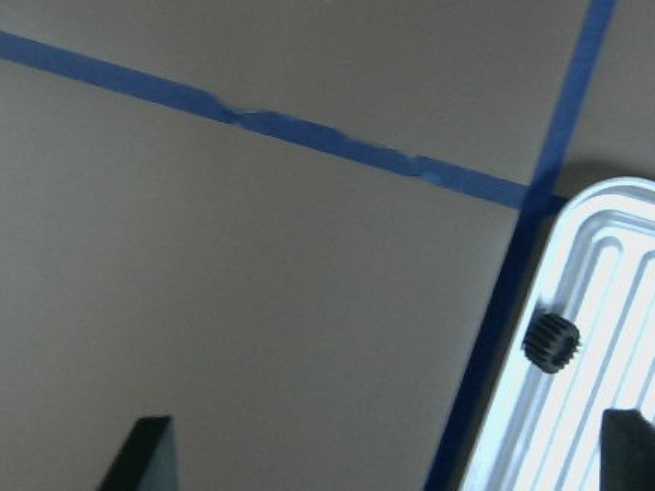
The Euclidean distance from the gripper fingertips to the small black bearing gear at [550, 342] is 131 millimeters.
